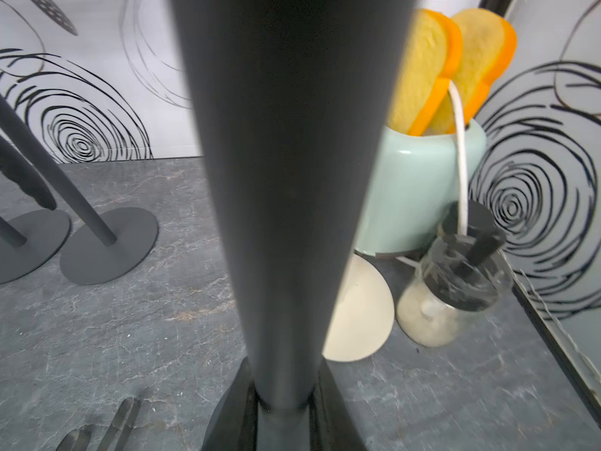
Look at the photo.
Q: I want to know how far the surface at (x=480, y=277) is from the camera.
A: 22.0cm.
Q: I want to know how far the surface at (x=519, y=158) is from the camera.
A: 38.7cm.
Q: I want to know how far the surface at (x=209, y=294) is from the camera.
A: 32.5cm.
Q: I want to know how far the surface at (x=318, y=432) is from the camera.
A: 6.4cm.
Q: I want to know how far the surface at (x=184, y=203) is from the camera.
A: 43.2cm.
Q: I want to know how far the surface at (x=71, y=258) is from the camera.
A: 35.3cm.
